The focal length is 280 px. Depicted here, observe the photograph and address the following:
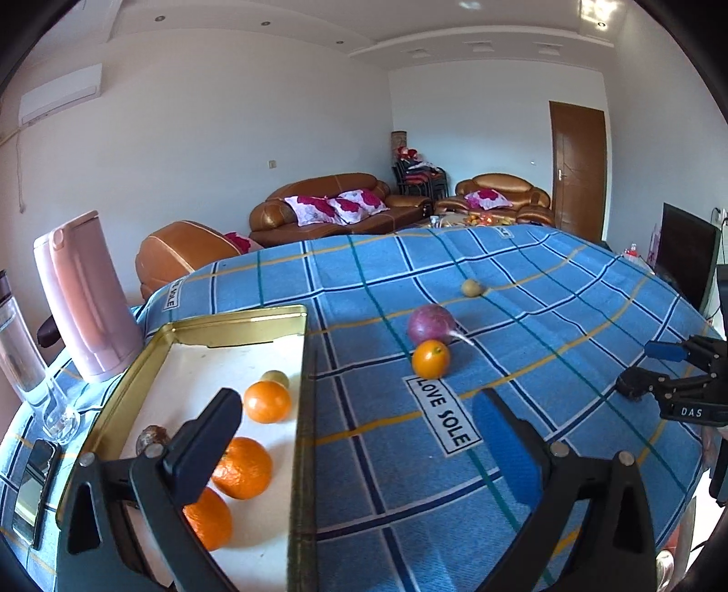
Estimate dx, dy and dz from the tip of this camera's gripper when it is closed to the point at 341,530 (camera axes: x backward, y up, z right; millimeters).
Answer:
(-7, -105, -9)

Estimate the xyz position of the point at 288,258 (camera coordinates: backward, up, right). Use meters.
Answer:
(-0.437, 0.086, -0.109)

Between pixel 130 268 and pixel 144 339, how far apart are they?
2087 millimetres

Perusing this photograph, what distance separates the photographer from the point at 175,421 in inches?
8.43

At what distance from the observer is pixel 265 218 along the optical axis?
2.41 metres

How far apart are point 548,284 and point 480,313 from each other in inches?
6.55

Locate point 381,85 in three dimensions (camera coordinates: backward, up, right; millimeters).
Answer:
(-3421, 3684, 412)

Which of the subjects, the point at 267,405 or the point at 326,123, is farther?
the point at 326,123

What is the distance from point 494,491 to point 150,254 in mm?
1730

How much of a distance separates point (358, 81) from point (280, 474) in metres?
4.54

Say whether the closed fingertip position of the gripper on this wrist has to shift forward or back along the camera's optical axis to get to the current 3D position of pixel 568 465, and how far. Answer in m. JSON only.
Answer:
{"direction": "back", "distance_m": 0.080}

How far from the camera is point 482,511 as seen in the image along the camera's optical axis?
134mm

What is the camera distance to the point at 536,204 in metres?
2.91

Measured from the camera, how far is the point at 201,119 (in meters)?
1.80

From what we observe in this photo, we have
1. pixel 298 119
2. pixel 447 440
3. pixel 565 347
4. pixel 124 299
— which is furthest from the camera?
pixel 298 119

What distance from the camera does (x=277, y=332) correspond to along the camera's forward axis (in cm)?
31.5

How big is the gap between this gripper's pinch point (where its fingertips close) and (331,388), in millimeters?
135

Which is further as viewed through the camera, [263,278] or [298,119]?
[298,119]

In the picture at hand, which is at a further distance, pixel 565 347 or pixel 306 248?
pixel 306 248

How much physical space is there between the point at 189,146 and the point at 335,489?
2.72m

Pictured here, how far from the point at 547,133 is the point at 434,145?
1.83m

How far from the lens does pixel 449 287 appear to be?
405 mm

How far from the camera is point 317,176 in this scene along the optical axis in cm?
307.1

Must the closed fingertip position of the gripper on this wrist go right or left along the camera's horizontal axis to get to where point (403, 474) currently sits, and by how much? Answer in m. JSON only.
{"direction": "right", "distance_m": 0.034}

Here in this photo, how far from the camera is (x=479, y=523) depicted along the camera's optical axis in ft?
0.41

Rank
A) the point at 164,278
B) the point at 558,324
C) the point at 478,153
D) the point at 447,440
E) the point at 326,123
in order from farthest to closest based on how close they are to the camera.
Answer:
the point at 478,153 > the point at 326,123 > the point at 164,278 > the point at 558,324 > the point at 447,440

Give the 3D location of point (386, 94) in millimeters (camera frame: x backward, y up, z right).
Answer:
(-3579, 3595, 511)
